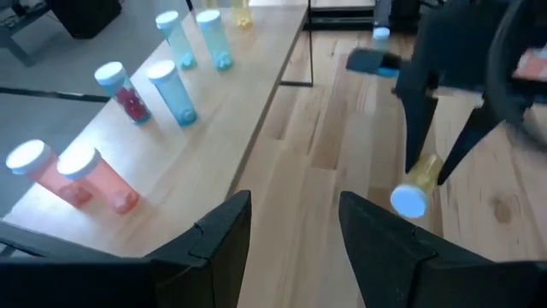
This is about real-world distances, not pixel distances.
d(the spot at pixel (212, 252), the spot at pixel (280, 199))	32.0 cm.
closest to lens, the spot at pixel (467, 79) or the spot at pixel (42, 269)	The spot at pixel (42, 269).
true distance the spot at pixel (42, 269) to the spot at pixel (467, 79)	24.6 cm.
